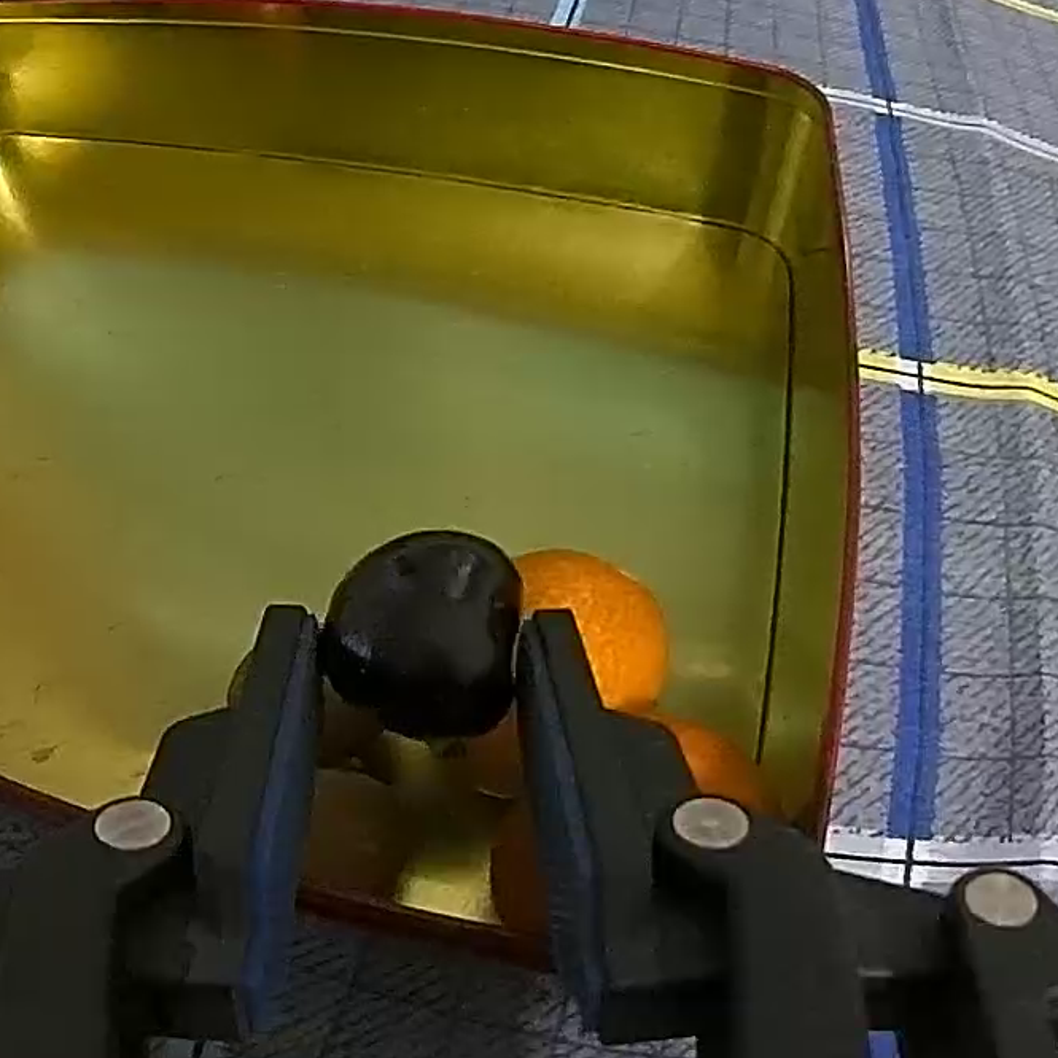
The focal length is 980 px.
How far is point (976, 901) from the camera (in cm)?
6.2
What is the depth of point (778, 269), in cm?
21.7
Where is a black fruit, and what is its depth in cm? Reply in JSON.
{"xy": [423, 632], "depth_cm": 10.9}
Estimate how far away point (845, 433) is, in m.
0.133
